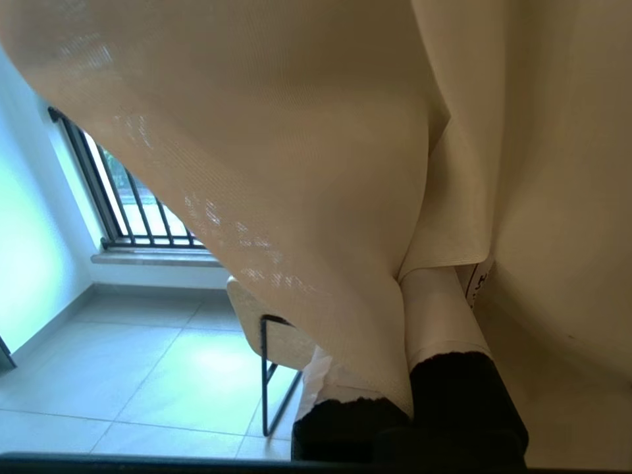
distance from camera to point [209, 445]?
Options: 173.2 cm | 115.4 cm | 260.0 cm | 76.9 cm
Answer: 173.2 cm
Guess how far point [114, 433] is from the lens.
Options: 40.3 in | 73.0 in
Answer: 73.0 in
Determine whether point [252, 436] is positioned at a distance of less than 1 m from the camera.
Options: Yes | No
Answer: No
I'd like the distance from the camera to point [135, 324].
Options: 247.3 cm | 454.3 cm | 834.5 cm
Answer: 247.3 cm
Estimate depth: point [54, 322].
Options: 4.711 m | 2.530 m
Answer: 2.530 m
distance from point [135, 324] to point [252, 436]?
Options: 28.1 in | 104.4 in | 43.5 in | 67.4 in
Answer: 43.5 in
